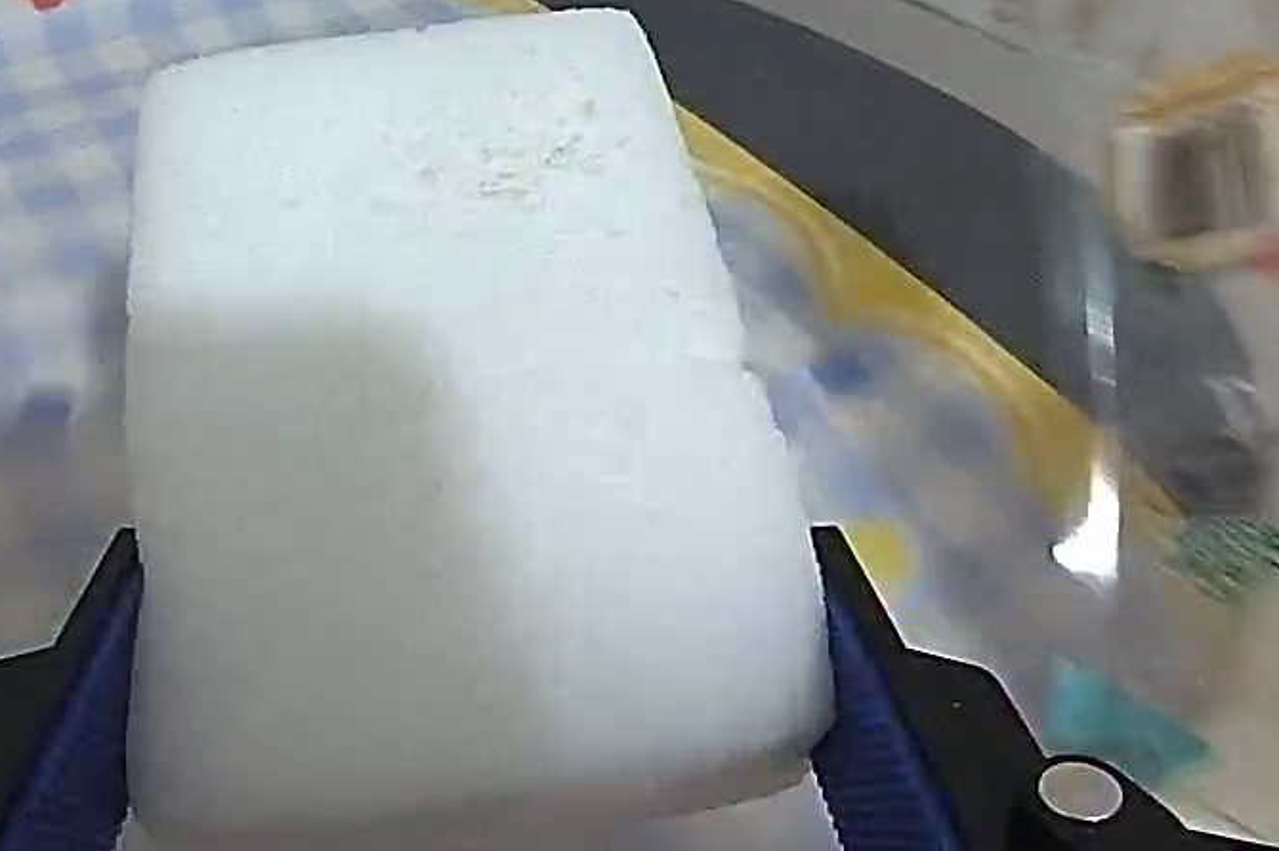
Grasp planning: width of the white foam block seen at (466, 489)? (Unit: centimeters)
6.6 centimeters
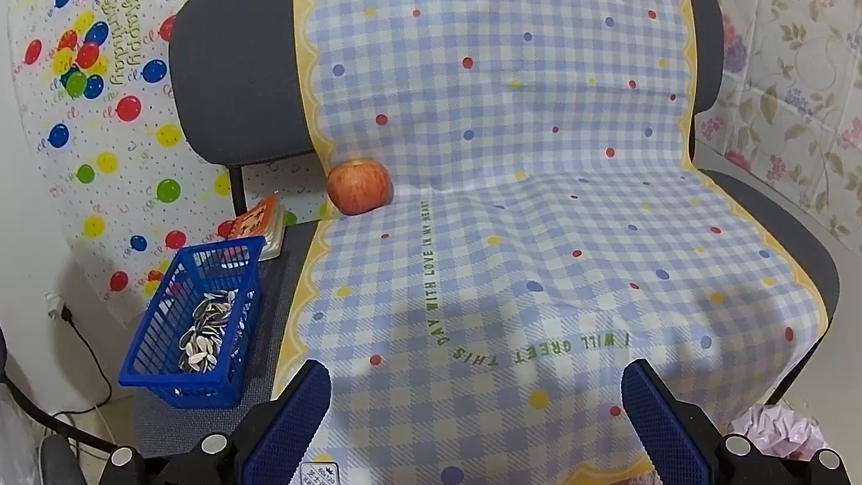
Grasp planning: width of the red apple seen at (360, 185)? (Unit: centimeters)
7.9 centimeters
